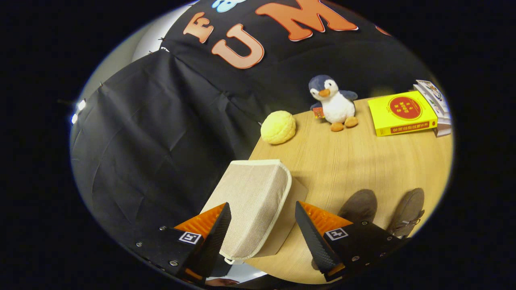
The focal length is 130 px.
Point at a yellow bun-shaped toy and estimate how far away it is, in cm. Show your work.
Pixel: (278, 127)
Opposite edges: (261, 127), (296, 127)
Size in pixels = 296 - 261 = 35 px
Physical size: about 15.4 cm
Distance = focal length * physical size / size in pixels = 130 * 15.4 / 35 = 57.2 cm
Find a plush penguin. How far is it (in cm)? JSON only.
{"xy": [334, 104], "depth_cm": 38.6}
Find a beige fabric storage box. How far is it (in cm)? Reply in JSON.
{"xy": [252, 189], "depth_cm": 26.8}
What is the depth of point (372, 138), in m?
0.32
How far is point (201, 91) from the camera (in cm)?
77.2
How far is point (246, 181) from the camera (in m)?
0.29
